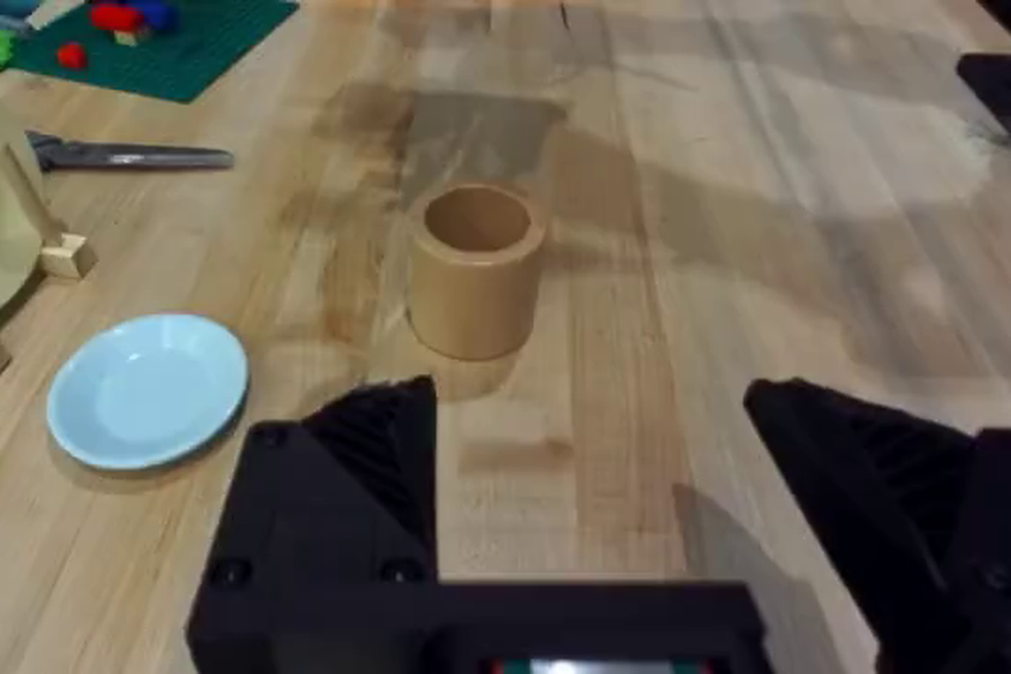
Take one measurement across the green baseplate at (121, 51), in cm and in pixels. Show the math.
Actual span ≈ 16.2 cm
Edges: (15, 51), (248, 51)
Span in the image = 248 − 15 = 233 px
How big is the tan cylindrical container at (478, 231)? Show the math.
Actual span ≈ 7.6 cm
Edges: (464, 359), (483, 186)
Span in the image = √((483 − 464)² + (359 − 186)²) = 174 px
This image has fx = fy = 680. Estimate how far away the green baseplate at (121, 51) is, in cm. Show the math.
Distance from the camera = focal length × actual span ÷ span in the image = 680 × 16.2 ÷ 233 = 47.3 cm
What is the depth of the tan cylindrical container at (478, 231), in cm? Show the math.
Distance from the camera = focal length × actual span ÷ span in the image = 680 × 7.6 ÷ 174 = 29.7 cm
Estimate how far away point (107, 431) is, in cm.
26.9
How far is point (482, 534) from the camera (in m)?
0.248
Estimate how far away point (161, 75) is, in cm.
46.5
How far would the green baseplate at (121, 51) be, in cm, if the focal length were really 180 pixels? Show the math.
Distance from the camera = focal length × actual span ÷ span in the image = 180 × 16.2 ÷ 233 = 12.5 cm
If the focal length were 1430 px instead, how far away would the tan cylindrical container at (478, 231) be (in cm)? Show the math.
Distance from the camera = focal length × actual span ÷ span in the image = 1430 × 7.6 ÷ 174 = 62.5 cm
